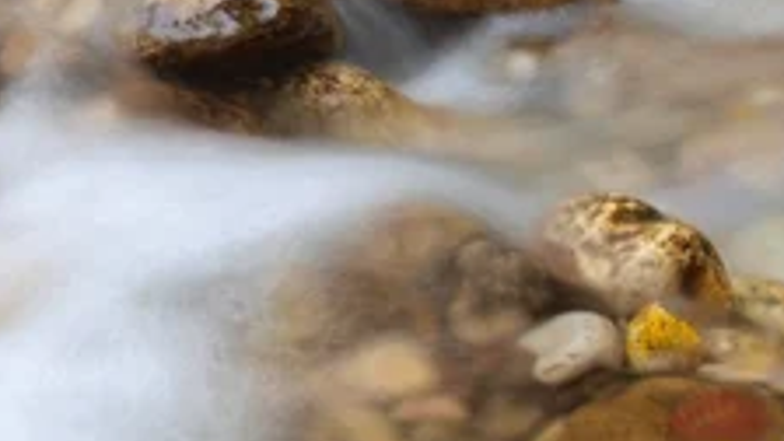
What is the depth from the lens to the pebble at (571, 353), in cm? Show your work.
Opposite edges: (528, 363), (618, 330)
Actual size parallel to the image plane ≈ 15.1 cm
Size in the image = √((618 - 528)² + (363 - 330)²) = 96 px
Focal length ≈ 2180 px
Distance = focal length · actual size / size in the image = 2180 · 15.1 / 96 = 342.9 cm
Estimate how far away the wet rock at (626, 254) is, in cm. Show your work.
Opposite edges: (552, 215), (728, 306)
Actual size parallel to the image plane ≈ 32.2 cm
Size in the image = √((728 - 552)² + (306 - 215)²) = 198 px
Distance = focal length · actual size / size in the image = 2180 · 32.2 / 198 = 354.5 cm
